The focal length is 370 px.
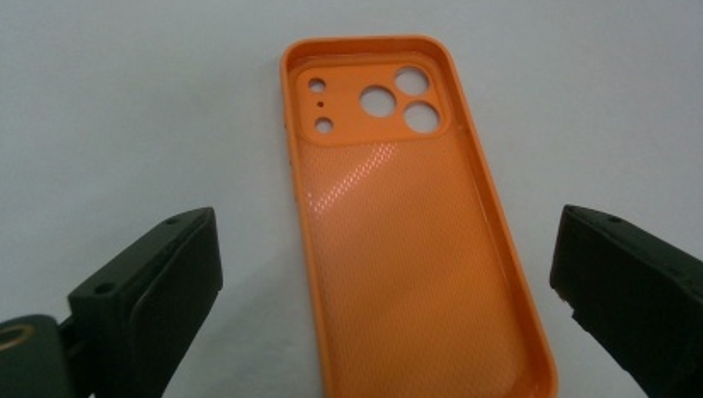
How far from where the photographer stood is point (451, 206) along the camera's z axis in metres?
0.15

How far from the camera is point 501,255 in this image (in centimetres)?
14.4

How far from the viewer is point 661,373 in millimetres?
64

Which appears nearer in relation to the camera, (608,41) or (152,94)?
(152,94)

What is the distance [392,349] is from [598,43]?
0.652ft

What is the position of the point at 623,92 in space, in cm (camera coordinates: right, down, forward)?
(14.1, -5.5, 19.0)

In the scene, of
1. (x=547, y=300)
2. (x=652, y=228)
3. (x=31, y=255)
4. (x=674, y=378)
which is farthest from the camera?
(x=652, y=228)

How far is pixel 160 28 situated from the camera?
0.533 feet

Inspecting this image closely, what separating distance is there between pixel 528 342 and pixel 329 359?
0.236 feet

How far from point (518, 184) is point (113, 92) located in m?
0.17

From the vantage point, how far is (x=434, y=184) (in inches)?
5.94

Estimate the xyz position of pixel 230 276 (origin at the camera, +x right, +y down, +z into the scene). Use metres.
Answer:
(-0.042, 0.027, 0.127)

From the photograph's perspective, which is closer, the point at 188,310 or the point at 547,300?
the point at 188,310

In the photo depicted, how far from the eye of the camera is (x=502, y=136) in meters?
0.17

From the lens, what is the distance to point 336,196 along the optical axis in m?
0.14

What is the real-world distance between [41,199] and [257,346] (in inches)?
3.60

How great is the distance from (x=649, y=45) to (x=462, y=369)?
0.21 metres

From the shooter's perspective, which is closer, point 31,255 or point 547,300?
point 31,255

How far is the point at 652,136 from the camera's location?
182mm

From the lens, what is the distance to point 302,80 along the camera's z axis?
16.2cm

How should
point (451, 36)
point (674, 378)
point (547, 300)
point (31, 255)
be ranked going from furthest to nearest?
1. point (451, 36)
2. point (547, 300)
3. point (31, 255)
4. point (674, 378)

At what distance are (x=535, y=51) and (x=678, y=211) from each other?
10.1 centimetres

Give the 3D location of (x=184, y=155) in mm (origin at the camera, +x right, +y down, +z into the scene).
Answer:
(-64, -17, 141)
